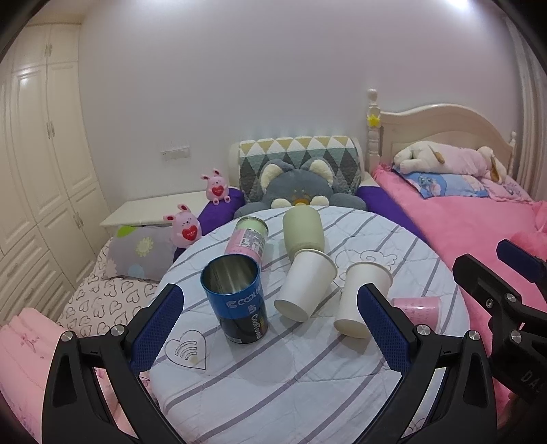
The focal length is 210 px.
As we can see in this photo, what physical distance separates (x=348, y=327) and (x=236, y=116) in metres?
1.239

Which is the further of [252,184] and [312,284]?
[252,184]

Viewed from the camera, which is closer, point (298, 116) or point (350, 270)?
point (350, 270)

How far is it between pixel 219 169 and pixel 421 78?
1.508m

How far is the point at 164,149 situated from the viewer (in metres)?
1.289

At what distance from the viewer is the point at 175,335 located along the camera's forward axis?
253mm

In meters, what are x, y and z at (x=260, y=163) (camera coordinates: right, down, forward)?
(-0.048, -0.323, 1.088)

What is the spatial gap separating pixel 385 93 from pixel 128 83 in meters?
1.747

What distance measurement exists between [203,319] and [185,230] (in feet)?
1.417

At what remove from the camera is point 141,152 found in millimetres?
1306

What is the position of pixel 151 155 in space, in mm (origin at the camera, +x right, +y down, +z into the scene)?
(-866, -505, 1315)

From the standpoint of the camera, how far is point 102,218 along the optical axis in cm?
154.2

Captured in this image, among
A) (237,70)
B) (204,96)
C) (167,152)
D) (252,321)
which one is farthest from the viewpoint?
(167,152)

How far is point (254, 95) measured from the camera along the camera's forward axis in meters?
1.065

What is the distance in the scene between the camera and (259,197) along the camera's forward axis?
3.472ft

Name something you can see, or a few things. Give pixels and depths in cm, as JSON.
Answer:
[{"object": "grey cat toy", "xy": [301, 191], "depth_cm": 96.4}, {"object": "cushion", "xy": [301, 160], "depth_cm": 105.9}, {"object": "round table", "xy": [307, 375], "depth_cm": 19.6}, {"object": "shiny blue cup", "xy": [235, 300], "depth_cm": 19.6}, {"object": "pale green cup", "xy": [302, 231], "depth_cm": 35.8}, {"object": "pink can", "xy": [247, 241], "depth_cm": 34.3}]

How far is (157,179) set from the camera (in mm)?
1416

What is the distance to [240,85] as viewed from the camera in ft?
3.396
